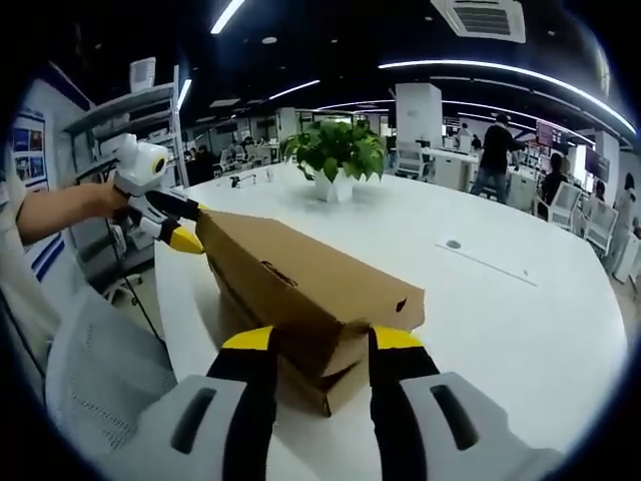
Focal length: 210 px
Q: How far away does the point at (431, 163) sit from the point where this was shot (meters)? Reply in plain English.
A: Somewhere near 2.9 m.
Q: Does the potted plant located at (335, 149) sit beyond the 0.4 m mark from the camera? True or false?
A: True
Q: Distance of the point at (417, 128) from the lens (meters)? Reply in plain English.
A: It's roughly 4.5 m from the lens.
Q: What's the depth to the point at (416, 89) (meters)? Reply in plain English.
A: Maybe 4.1 m.
